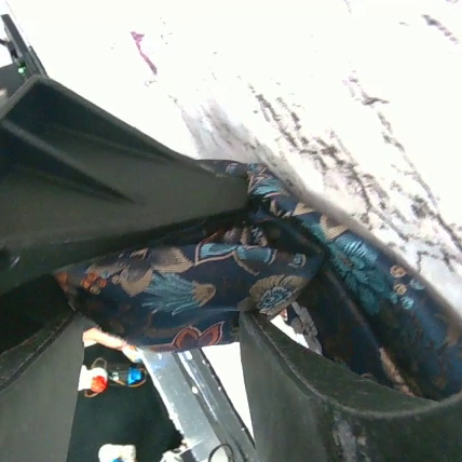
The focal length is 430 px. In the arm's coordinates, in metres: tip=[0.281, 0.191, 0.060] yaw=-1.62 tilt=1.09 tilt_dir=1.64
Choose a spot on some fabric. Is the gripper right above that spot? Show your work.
Fabric: at (173, 296)
Where the gripper would land: (273, 263)
Offset right in the image ≈ 0.006 m, ignoring height (the point only appears left of the landing spot because of the viewpoint)
Offset up in the image ≈ 0.023 m, ignoring height (the point only appears below the landing spot because of the viewpoint)
Image right, in the arm's axes = (cos(yaw), sin(yaw)) = (cos(-1.62), sin(-1.62)) = (-0.049, -0.999)
Image up, in the arm's axes = (-sin(yaw), cos(yaw)) = (0.999, -0.049)
Move = offset right × image right + offset up × image up = 0.006 × (-0.049, -0.999) + 0.023 × (0.999, -0.049) = (0.023, -0.007) m
Target = tip + move = (0.281, 0.191) + (0.023, -0.007) = (0.304, 0.184) m
Length of the move = √(0.023² + (-0.007)²) = 0.024 m
Lined up (within 0.02 m)? 0.024 ≥ 0.02, so no
